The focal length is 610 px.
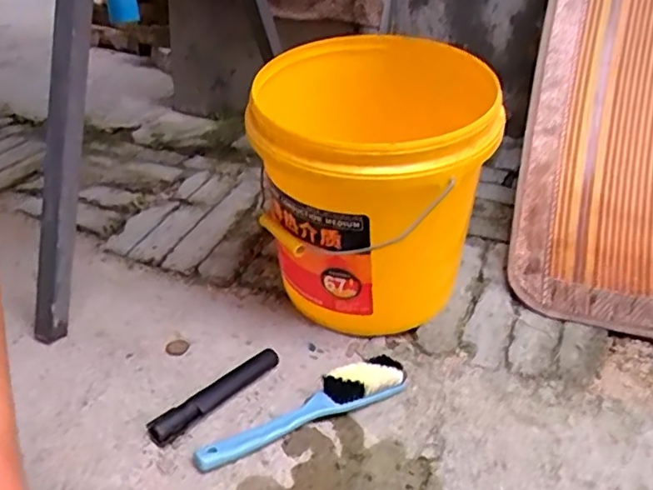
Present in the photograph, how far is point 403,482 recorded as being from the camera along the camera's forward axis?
545 millimetres

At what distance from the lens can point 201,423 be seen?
588 mm

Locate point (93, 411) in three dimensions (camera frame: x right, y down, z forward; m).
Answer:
(-0.229, 0.163, 0.598)

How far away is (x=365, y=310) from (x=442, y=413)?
142 mm

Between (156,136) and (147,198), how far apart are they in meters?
0.257

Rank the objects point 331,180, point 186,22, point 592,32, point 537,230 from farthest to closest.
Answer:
point 186,22 → point 592,32 → point 537,230 → point 331,180

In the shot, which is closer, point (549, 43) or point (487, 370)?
point (487, 370)

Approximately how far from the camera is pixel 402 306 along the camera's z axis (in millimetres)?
708

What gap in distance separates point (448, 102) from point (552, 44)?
438 mm

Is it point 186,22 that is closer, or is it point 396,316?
point 396,316

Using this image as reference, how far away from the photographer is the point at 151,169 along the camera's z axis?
1.058 metres

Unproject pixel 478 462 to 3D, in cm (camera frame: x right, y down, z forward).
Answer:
(14.1, 20.3, 56.5)

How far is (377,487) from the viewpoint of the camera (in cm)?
54.2

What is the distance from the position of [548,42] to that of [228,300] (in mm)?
705

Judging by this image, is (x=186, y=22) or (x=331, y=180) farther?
(x=186, y=22)

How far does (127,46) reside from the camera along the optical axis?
1.633 meters

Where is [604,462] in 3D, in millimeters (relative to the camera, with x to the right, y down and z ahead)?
(264, 206, 577)

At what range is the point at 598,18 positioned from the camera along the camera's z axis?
38.48 inches

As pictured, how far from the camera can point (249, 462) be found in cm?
56.1

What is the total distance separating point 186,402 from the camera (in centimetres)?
59.1

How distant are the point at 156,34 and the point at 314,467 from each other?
1216 millimetres

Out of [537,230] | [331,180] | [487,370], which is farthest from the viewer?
[537,230]

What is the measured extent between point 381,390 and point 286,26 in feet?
2.501
